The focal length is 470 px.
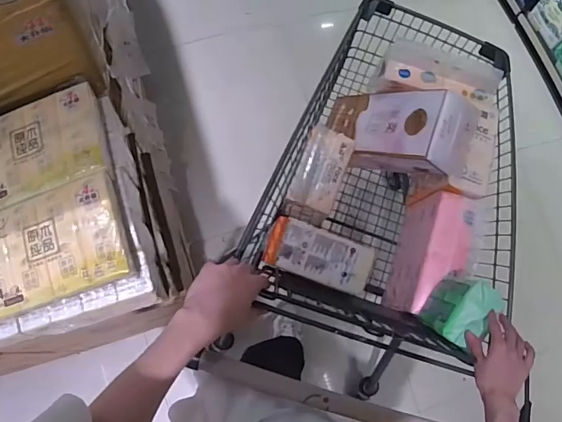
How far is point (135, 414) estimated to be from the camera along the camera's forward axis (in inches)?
16.38

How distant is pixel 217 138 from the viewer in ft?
5.170

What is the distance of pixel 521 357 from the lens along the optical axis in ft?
2.008

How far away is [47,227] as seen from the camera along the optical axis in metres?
0.566

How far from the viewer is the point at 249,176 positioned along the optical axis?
1510 millimetres

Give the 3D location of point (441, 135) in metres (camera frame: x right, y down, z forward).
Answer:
(0.299, -0.147, 0.839)

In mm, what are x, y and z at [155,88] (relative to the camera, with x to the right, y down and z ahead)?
(-503, -501, 1809)

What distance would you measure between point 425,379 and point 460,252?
834 millimetres

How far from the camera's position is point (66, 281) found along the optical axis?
552 millimetres

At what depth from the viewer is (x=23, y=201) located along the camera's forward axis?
57.4 cm

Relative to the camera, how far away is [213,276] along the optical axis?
0.571 metres

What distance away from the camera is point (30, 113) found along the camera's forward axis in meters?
0.609

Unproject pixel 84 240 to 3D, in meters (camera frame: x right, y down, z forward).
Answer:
(-0.252, 0.034, 0.567)
